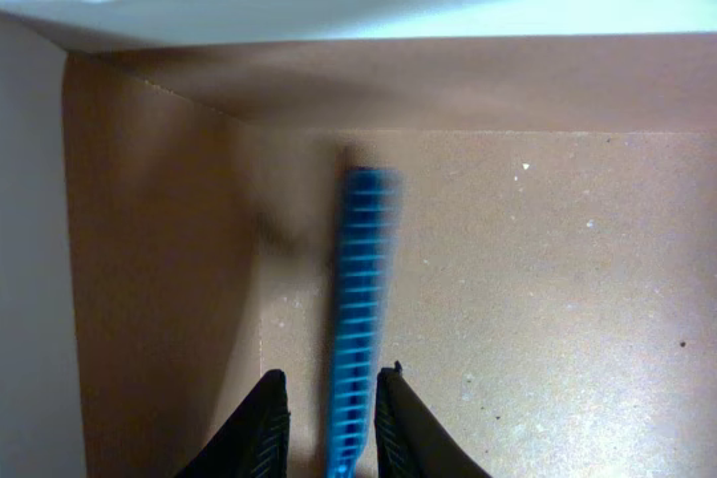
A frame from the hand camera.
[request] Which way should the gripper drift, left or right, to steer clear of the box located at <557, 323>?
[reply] left
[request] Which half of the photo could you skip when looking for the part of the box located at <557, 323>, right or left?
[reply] left
